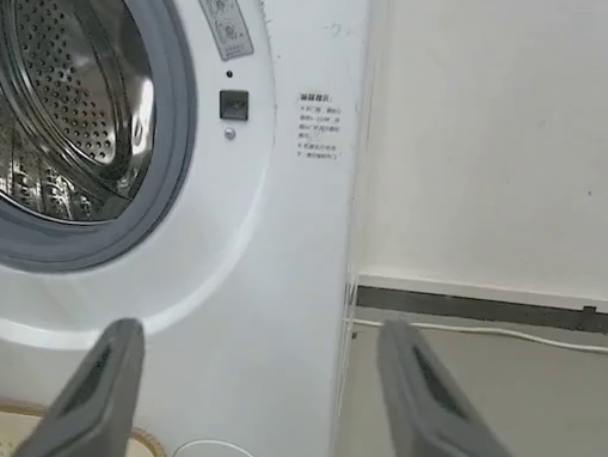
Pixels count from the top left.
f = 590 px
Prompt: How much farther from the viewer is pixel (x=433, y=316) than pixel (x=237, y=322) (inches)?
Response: 22.8in

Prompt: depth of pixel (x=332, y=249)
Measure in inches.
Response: 18.6in

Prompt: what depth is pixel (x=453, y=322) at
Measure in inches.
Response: 42.9in

